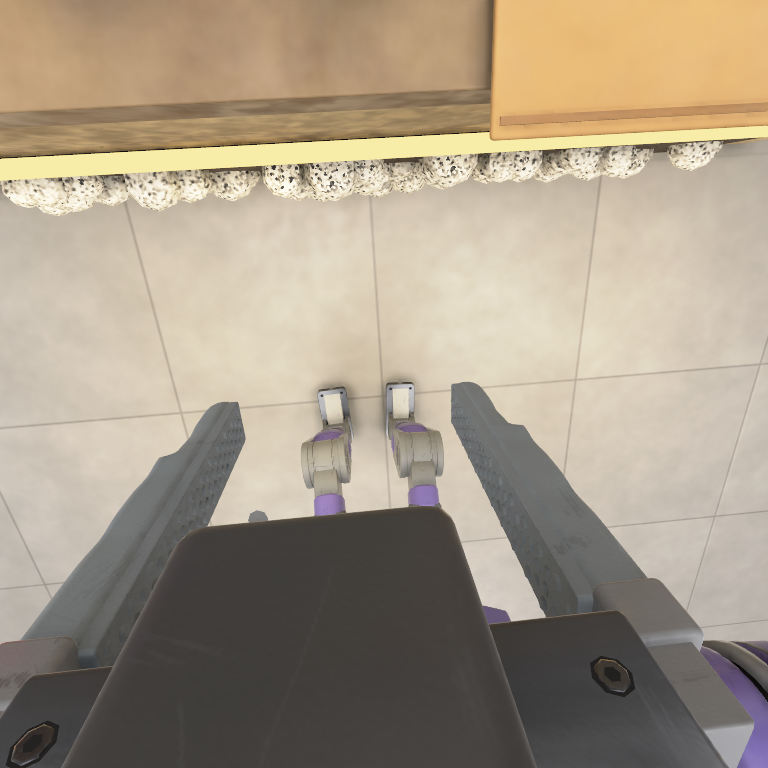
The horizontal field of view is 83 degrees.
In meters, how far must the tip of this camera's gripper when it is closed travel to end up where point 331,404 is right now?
1.103

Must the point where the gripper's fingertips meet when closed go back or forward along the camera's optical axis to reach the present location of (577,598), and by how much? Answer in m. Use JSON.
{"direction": "back", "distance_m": 0.093}

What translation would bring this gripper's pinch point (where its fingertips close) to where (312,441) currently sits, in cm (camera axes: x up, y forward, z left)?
(-11.9, 80.0, 14.7)

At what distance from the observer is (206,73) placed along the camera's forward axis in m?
0.273

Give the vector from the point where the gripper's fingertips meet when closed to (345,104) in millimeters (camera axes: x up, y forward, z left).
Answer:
(210, 139, 13)

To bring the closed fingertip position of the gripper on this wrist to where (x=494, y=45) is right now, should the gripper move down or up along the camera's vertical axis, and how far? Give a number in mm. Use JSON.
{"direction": "up", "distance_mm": 221}

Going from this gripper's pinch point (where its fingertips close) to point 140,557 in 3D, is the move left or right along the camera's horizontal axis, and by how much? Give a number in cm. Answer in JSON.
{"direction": "left", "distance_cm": 3.7}

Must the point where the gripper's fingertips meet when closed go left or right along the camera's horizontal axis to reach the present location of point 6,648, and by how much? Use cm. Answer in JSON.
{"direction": "left", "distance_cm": 4.6}

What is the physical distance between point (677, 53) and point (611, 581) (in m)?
0.349

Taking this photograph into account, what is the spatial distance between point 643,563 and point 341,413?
1.336 metres

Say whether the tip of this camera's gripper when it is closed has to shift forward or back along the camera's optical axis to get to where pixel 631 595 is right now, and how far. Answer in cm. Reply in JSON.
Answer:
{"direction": "back", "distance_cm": 9.6}

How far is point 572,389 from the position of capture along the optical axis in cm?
134.2

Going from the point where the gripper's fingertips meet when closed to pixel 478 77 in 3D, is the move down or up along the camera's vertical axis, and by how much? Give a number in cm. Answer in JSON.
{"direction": "up", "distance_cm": 21.4}

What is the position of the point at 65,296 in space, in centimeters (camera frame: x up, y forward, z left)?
(22.9, 112.2, 83.2)

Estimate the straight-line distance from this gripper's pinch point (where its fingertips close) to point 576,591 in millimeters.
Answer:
107

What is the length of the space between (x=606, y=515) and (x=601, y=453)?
0.892ft

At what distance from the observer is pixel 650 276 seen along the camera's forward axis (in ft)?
4.013

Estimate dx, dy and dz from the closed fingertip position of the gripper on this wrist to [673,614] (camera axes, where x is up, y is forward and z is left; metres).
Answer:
(-0.026, -0.099, -0.060)

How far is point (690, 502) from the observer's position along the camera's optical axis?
1556 mm

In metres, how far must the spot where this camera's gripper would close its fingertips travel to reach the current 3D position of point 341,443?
0.734
